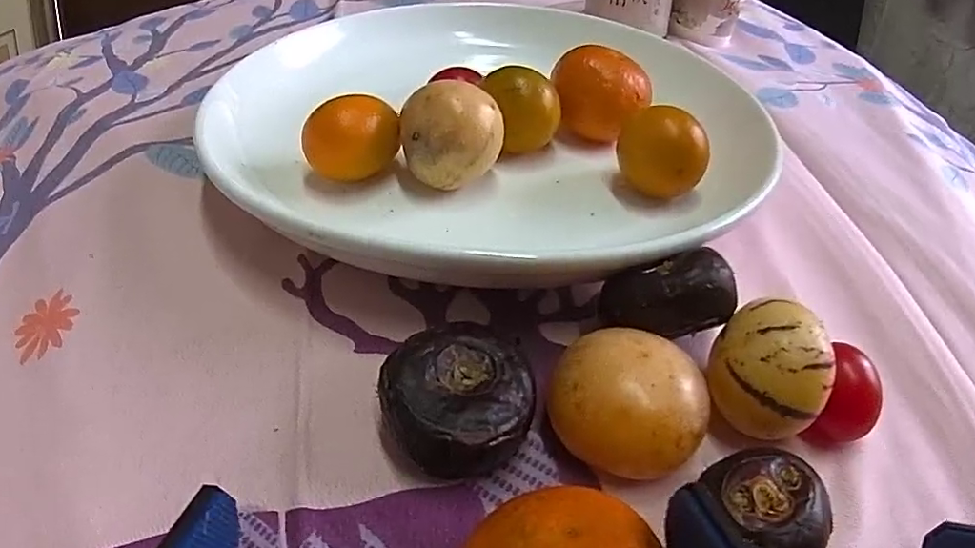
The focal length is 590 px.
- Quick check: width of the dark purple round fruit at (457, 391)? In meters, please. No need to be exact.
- 0.04 m.
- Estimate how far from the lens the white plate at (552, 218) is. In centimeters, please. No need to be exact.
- 21 cm.
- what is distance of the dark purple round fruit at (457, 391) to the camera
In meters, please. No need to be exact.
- 0.14 m.
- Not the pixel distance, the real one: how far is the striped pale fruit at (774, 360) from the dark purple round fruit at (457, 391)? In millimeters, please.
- 84 mm.
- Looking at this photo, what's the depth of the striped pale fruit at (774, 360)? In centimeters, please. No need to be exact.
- 14 cm.
